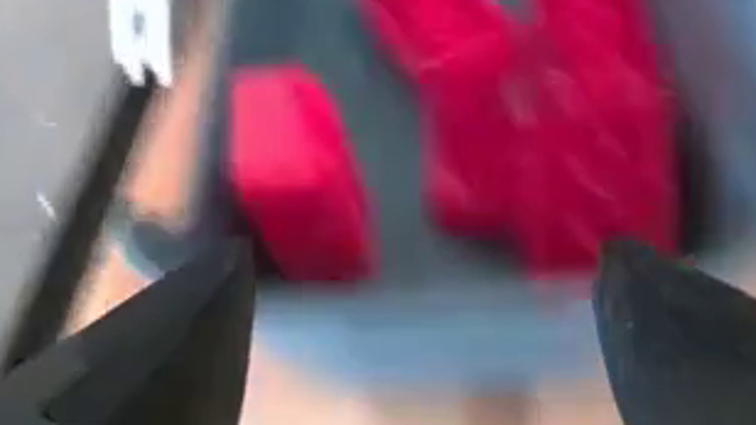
Give an estimate of the overall length of the red block near x=300, y=195.
(1) 3.2 centimetres
(2) 9.2 centimetres
(3) 5.5 centimetres
(3)

How much jaw opening does the red block near x=300, y=195 require?
(1) 1.7 centimetres
(2) 2.8 centimetres
(2)

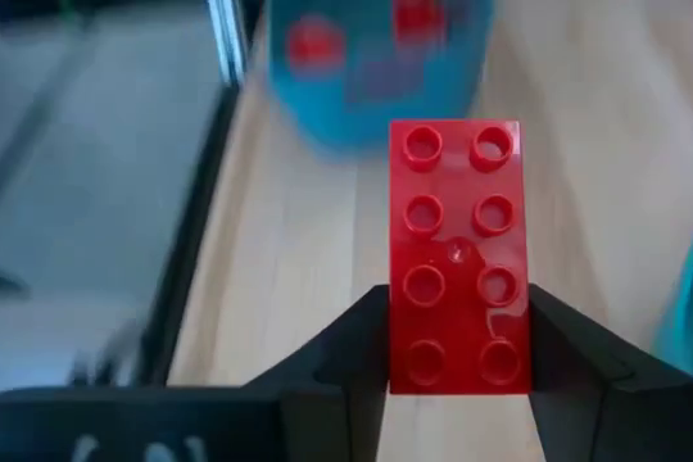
Give an estimate of the overall length of the red studded plastic brick near x=458, y=326.
(1) 12.8 centimetres
(2) 6.1 centimetres
(2)

How much jaw opening does the red studded plastic brick near x=458, y=326 require?
(1) 3.0 centimetres
(2) 1.4 centimetres
(1)

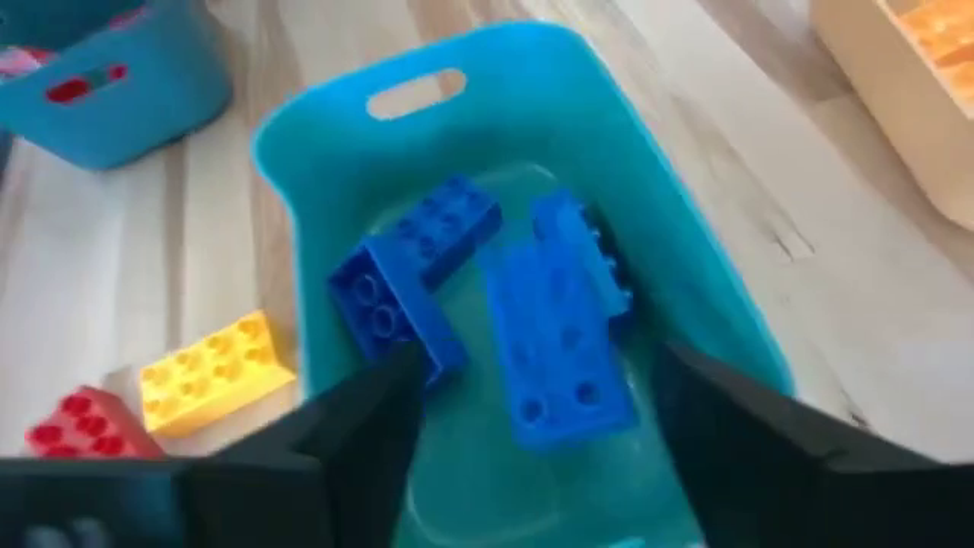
Give an estimate of the overall length of the yellow block near x=224, y=372.
(1) 6.2 centimetres
(2) 9.8 centimetres
(1)

How much jaw opening does the blue studded block near x=569, y=401 require?
(1) 4.1 centimetres
(2) 8.5 centimetres
(3) 17.5 centimetres
(4) 2.0 centimetres
(1)

